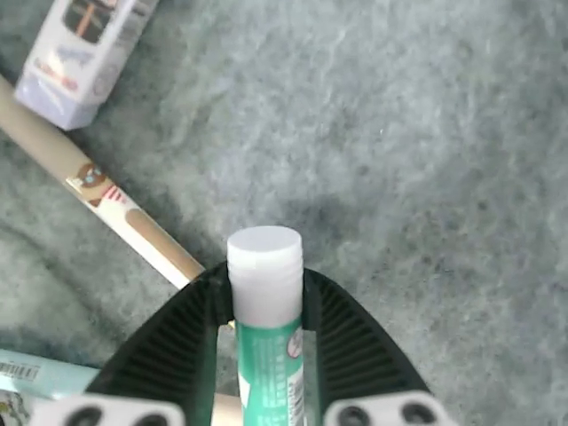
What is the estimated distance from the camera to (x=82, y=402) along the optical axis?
0.073 meters

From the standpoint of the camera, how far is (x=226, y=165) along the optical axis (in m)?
0.129

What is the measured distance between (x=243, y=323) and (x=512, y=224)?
0.098 meters

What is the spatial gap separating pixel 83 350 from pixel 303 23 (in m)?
0.137

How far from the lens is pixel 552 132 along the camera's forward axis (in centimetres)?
12.9

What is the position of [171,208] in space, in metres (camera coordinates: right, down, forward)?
(-0.040, -0.002, 0.133)

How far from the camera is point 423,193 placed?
13.5cm

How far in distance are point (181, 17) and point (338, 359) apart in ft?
0.334

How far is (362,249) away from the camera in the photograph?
14.1cm

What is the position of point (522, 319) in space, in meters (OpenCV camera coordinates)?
(0.087, 0.040, 0.152)

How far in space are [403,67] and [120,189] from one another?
96 mm

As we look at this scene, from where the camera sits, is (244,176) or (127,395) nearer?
(127,395)

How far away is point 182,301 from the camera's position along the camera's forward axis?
107 millimetres

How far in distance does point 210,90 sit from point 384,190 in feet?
0.210

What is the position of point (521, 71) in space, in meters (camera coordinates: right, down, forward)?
(0.070, -0.044, 0.123)

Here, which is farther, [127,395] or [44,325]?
[44,325]

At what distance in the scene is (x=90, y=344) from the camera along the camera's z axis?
0.148m

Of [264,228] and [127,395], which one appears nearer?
[127,395]

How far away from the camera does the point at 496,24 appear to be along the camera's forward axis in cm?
11.8

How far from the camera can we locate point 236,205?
13.4cm

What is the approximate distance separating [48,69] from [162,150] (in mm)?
36
